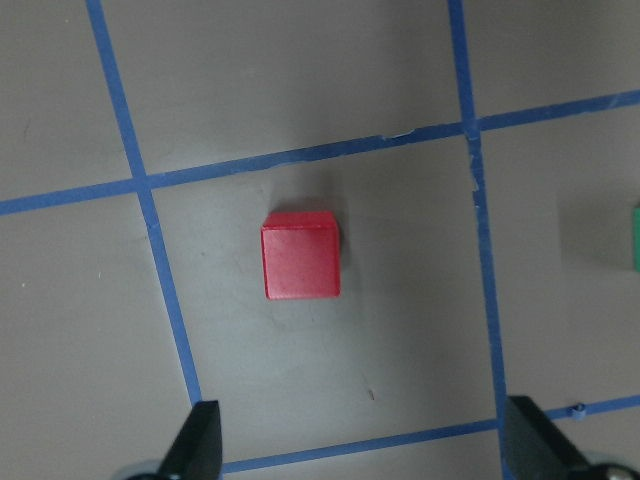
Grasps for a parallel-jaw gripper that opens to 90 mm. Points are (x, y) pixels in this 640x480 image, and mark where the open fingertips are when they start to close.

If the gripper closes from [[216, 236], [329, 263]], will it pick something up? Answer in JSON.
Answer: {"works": false, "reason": "finger_hits_object"}

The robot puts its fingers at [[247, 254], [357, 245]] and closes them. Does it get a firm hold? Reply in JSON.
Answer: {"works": true}

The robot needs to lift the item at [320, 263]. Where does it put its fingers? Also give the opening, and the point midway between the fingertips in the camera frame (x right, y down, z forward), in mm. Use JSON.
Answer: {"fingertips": [[251, 252], [353, 249]], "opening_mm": 71, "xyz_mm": [-14, 6, 324]}

